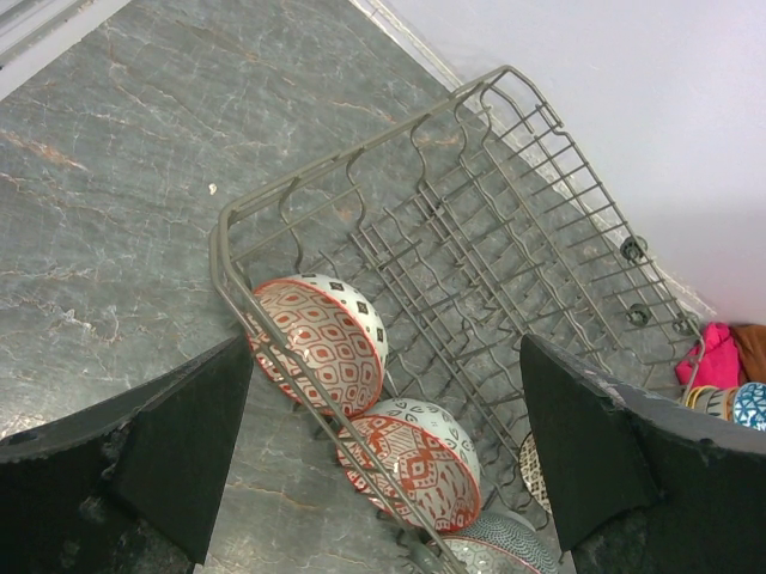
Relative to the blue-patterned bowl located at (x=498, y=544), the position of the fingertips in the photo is higher.
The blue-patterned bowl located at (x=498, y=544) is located 26.0 centimetres from the end effector's fingertips.
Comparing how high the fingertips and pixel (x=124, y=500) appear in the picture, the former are higher.
